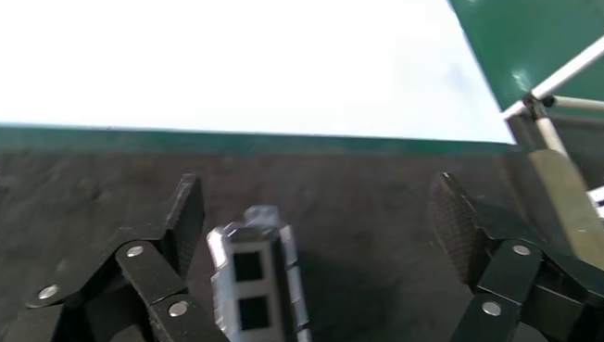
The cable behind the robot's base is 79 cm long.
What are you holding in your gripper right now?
Nothing; the gripper is open.

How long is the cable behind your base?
79 cm

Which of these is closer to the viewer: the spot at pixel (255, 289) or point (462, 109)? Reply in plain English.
Pretty sure it's the spot at pixel (255, 289).

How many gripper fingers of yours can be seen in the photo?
Two of my gripper fingers are visible.

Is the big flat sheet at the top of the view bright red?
No, the big flat sheet at the top is white.

